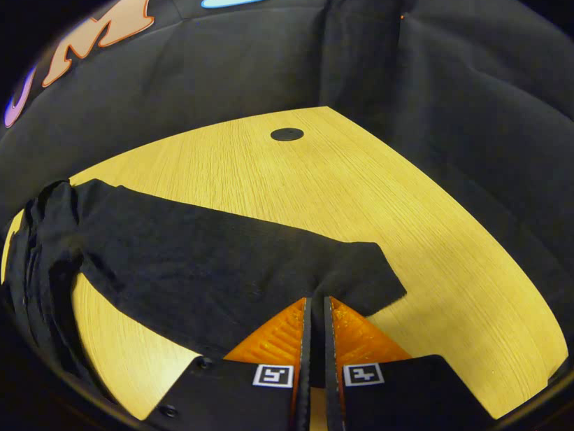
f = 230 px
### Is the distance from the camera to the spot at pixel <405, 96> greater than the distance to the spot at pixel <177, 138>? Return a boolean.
True

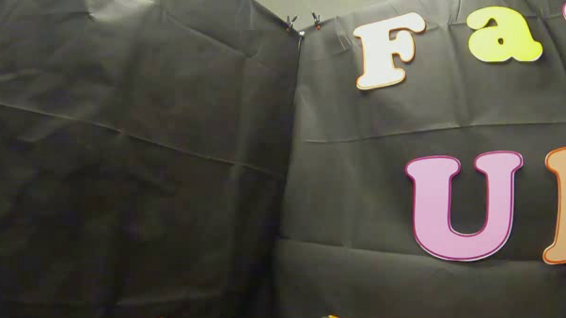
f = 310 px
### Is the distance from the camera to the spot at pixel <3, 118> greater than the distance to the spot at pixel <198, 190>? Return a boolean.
False

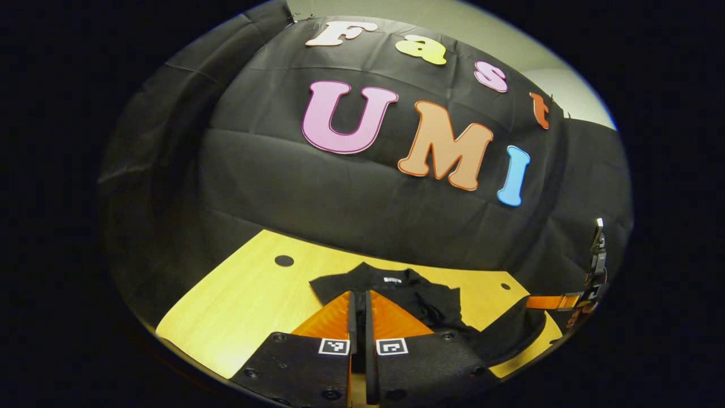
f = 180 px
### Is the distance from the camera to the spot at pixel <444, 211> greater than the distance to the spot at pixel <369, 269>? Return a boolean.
True

